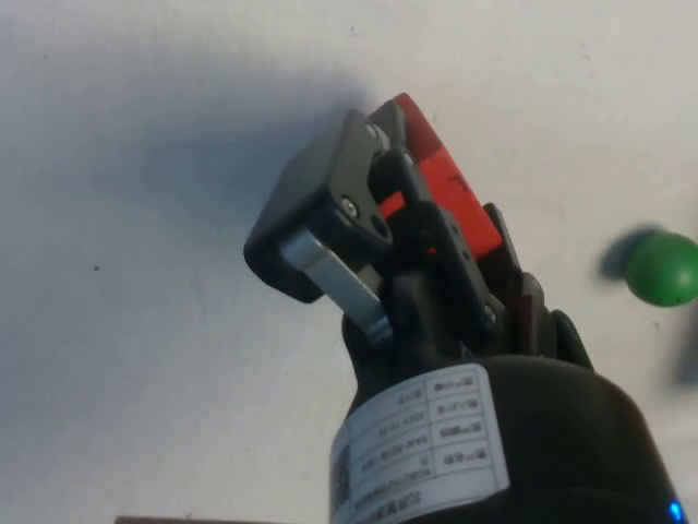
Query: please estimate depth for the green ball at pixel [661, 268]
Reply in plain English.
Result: That's 370 mm.
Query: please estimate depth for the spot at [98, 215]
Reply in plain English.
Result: That's 289 mm.
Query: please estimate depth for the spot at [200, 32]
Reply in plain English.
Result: That's 251 mm.
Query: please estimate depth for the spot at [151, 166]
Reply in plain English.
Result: That's 281 mm.
